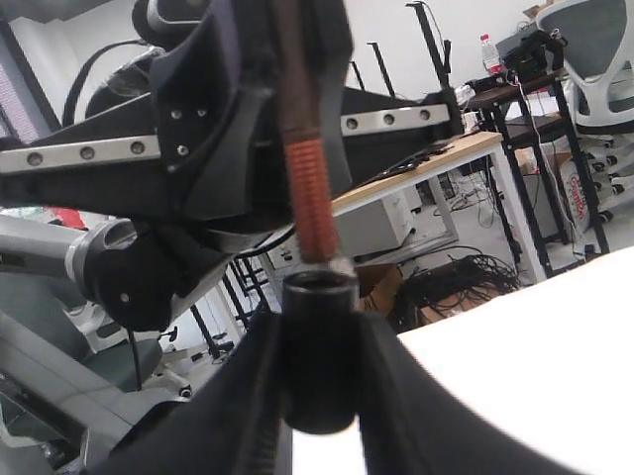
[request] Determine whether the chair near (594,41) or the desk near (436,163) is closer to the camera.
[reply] the desk
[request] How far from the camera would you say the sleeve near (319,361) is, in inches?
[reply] approximately 4.3 inches
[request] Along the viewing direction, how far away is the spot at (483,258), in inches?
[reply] approximately 82.1 inches
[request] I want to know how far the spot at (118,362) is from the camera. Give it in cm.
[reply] approximately 206.3 centimetres
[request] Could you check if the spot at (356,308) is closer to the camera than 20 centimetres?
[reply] yes
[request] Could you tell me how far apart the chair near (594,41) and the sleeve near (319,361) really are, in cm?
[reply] approximately 239.4 centimetres
